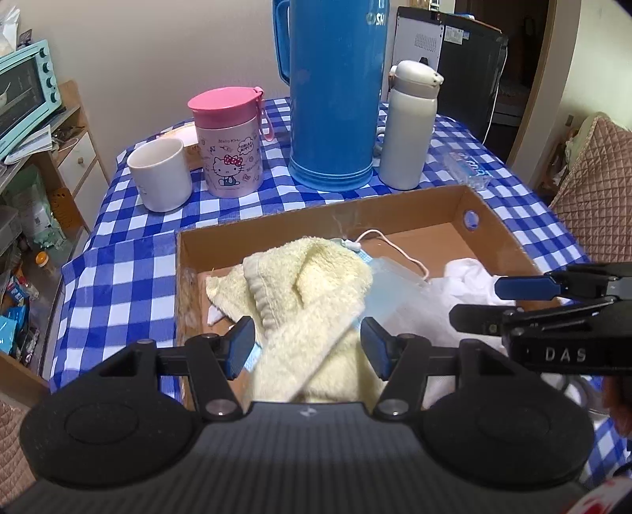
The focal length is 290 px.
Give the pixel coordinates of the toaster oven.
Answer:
(24, 91)

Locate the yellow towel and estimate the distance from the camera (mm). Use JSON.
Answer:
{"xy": [304, 293], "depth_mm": 207}

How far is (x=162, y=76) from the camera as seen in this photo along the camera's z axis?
2.703ft

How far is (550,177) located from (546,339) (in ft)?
7.29

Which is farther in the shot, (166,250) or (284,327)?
(166,250)

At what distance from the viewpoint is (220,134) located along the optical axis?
0.33 metres

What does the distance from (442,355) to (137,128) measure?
121.5cm

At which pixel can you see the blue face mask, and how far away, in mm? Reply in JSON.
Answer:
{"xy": [390, 284], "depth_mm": 260}

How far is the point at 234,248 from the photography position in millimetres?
296

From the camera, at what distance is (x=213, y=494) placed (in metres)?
0.04

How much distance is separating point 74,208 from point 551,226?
127.8 cm

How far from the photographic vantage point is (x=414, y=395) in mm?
64

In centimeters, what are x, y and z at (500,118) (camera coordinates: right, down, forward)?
(227.4, -155.9, 268.1)

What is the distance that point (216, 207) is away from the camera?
38.7cm

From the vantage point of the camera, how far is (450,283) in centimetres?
24.6

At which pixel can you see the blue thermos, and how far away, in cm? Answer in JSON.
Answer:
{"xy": [336, 91], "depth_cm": 31.7}

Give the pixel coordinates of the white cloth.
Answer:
(470, 277)

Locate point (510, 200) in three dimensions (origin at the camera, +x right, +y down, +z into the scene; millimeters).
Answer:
(357, -88, 425)

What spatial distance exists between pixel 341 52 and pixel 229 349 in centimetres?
32.1

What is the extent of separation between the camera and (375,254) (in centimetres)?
32.7

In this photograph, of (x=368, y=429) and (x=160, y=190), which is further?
(x=160, y=190)

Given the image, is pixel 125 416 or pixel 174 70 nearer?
pixel 125 416
